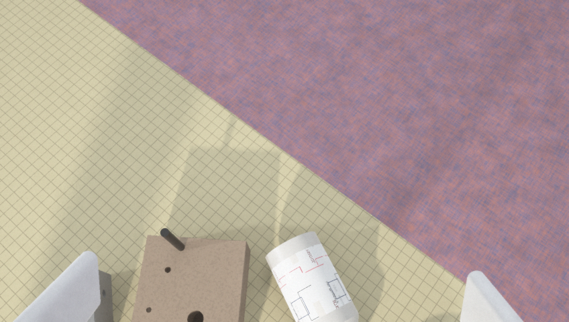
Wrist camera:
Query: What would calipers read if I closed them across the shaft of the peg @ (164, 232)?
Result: 0.8 cm
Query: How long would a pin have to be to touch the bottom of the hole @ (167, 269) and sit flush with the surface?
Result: 0.7 cm
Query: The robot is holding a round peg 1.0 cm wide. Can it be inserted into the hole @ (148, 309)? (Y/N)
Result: N
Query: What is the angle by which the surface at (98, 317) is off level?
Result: 90°
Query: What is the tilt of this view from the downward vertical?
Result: 23°
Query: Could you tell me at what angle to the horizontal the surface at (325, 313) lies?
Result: 5°
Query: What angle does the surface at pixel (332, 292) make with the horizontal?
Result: 26°
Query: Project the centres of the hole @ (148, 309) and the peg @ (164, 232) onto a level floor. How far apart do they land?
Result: 6.6 cm
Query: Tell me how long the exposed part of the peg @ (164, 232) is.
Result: 6.4 cm
